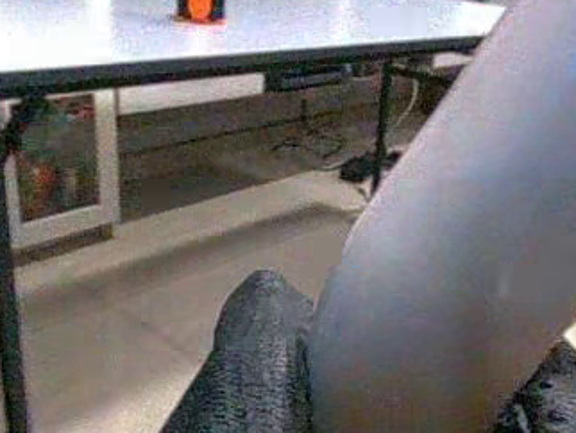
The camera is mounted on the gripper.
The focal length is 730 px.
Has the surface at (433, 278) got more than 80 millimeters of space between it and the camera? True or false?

False

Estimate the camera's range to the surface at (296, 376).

Around 69 millimeters

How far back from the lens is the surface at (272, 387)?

Around 66 millimeters

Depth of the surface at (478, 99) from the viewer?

Around 65 millimeters

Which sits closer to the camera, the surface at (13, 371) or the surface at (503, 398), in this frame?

The surface at (503, 398)

